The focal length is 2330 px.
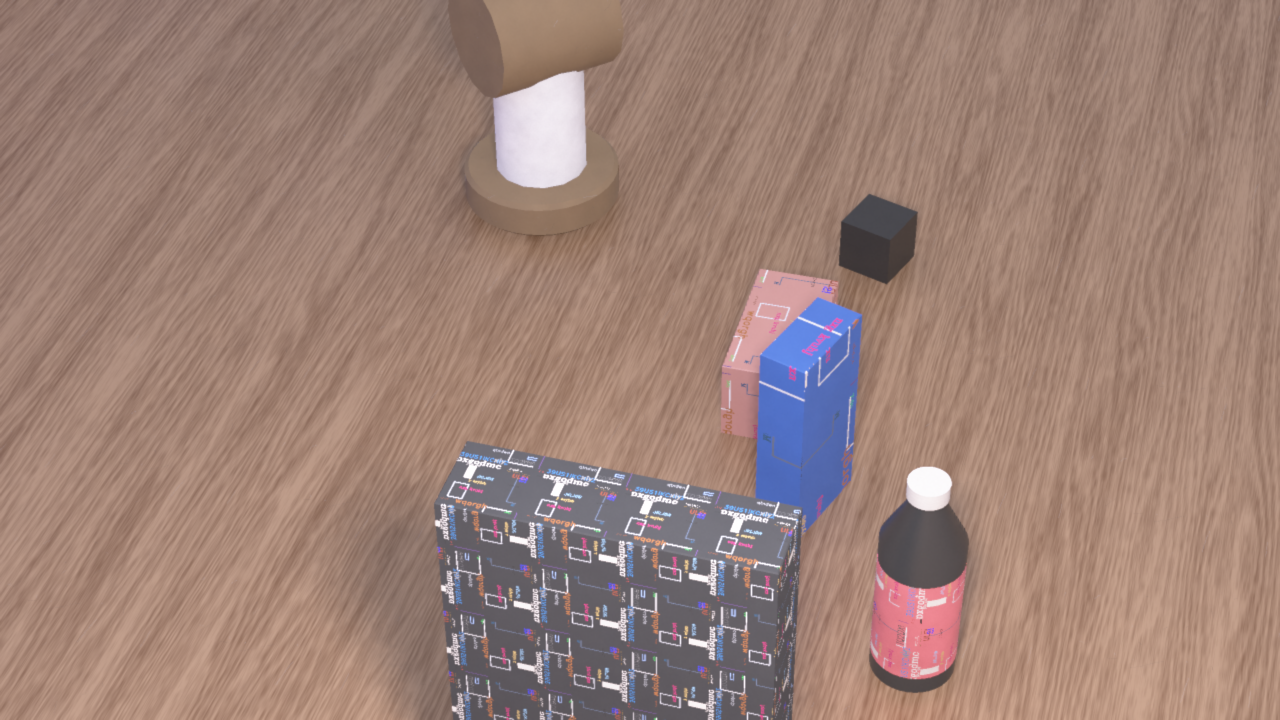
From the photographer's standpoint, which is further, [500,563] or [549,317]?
[549,317]

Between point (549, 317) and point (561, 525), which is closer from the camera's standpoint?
point (561, 525)

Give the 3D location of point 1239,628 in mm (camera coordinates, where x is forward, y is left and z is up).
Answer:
(1732, -445, -199)

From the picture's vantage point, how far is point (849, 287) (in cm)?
204.8

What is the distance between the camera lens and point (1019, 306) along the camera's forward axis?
2.03m

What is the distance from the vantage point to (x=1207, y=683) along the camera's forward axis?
5.549ft

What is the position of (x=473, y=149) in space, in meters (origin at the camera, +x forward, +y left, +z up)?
(2.153, 0.154, 0.194)

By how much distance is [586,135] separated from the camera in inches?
85.40

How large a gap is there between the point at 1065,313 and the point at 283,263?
69.1 centimetres

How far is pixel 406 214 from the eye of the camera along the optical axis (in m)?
2.14

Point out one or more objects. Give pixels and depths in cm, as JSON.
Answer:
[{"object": "box", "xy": [808, 409], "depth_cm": 172.6}]

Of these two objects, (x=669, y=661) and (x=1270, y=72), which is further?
(x=1270, y=72)

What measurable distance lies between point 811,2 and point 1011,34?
0.686 ft

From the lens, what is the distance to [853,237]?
2.04 meters

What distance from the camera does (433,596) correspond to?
1.76m

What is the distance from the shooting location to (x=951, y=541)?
5.274 ft

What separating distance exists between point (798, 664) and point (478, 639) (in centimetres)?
33.5

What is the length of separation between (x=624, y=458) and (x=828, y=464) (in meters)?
0.18
